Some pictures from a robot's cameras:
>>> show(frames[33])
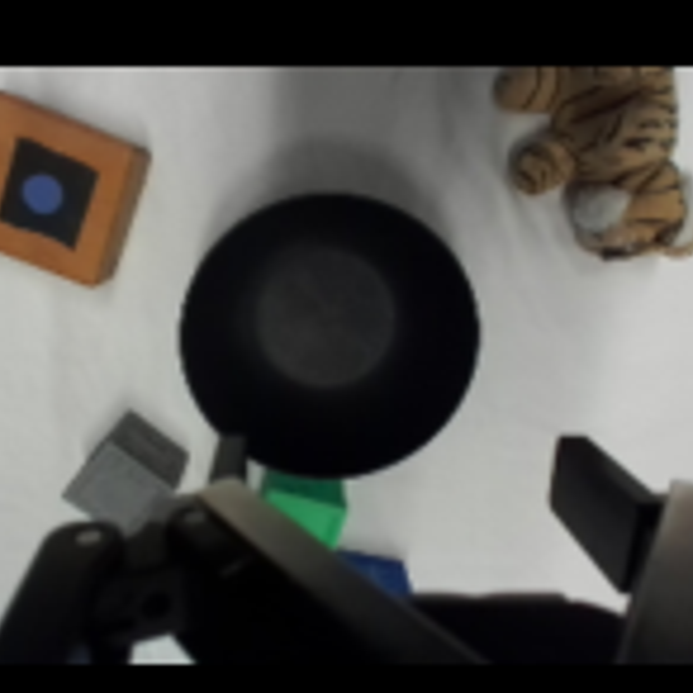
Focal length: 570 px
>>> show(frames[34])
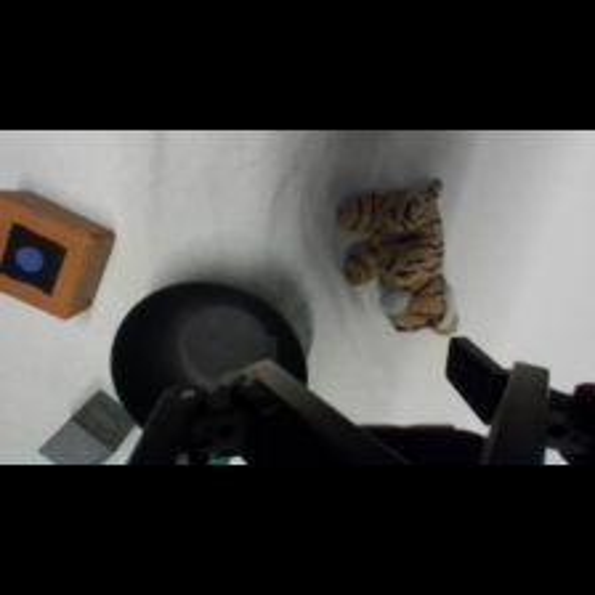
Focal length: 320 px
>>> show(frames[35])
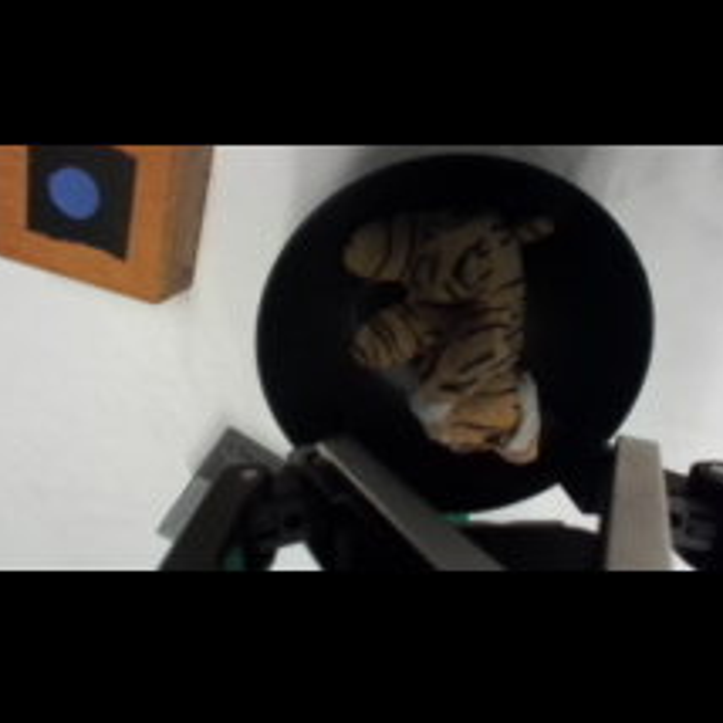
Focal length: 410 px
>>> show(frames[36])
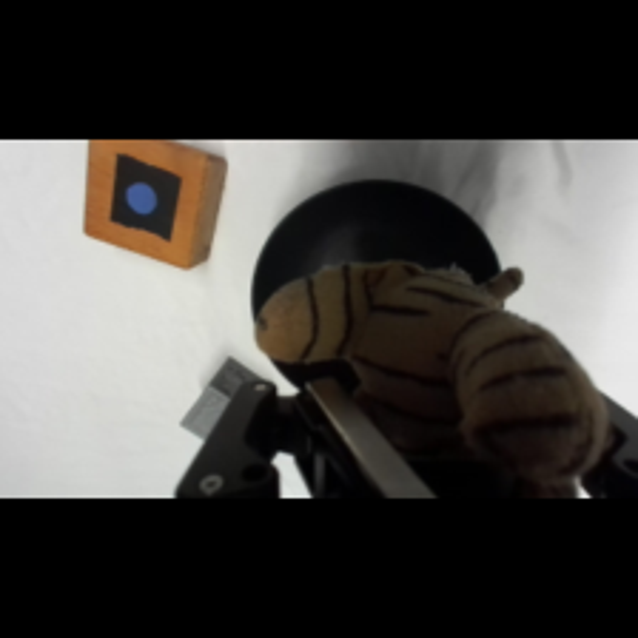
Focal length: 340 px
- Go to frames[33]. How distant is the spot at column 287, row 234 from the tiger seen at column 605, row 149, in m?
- 0.182m
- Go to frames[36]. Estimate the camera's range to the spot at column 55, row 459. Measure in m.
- 0.418m
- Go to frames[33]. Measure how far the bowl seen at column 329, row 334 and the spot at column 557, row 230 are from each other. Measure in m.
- 0.163m
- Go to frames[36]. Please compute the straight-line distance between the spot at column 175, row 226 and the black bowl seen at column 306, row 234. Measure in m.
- 0.101m
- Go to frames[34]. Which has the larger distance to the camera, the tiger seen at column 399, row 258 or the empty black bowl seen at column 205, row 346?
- The empty black bowl
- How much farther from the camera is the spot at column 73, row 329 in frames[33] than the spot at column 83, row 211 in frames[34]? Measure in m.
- 0.077m
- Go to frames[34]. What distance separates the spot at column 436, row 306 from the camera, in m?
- 0.281m
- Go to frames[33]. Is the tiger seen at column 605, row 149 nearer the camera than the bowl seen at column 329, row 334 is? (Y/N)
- Y
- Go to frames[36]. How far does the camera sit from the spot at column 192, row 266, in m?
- 0.281m
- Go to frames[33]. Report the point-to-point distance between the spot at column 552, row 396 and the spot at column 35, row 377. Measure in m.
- 0.371m
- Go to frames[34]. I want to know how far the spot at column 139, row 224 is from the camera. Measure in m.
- 0.311m
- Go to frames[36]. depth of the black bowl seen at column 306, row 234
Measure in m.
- 0.263m
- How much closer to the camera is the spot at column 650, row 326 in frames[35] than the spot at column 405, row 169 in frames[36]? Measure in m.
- 0.093m
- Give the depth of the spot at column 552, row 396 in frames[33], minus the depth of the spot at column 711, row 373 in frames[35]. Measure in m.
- 0.187m
